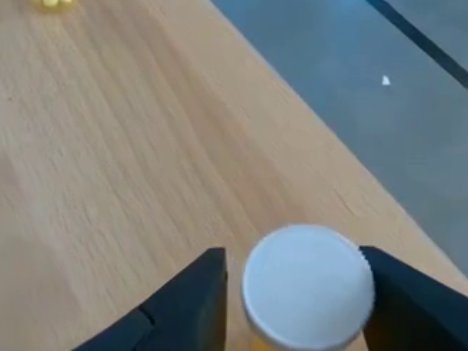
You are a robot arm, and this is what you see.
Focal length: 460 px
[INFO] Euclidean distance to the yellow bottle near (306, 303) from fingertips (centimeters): 2.2
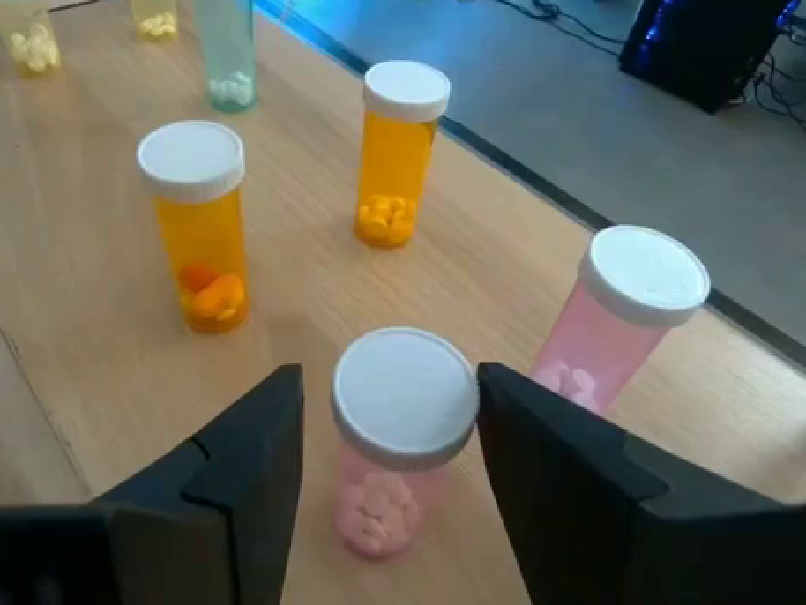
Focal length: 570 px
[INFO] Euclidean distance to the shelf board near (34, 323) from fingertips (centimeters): 13.0
